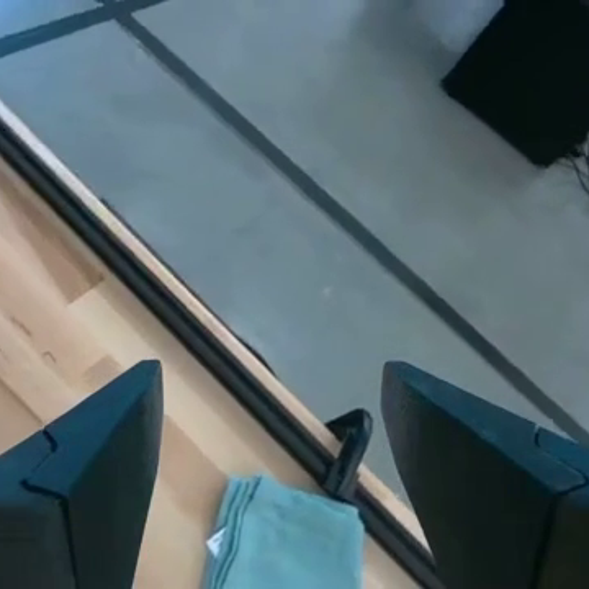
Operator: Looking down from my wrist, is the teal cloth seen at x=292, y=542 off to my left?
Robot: No
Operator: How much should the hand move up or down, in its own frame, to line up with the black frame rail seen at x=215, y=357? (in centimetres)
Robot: Down: 15.7 cm
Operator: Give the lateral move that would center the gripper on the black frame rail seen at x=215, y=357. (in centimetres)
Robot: Left: 3.0 cm
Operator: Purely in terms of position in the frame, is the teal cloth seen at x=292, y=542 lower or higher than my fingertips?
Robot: Lower
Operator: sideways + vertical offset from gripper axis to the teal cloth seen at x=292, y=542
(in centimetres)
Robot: Right: 3.1 cm; down: 26.8 cm
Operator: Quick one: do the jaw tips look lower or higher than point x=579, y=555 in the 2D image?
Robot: Higher
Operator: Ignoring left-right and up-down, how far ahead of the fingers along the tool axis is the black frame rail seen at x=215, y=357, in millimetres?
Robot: About 313 mm
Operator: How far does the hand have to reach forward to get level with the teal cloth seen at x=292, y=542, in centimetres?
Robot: About 22.0 cm
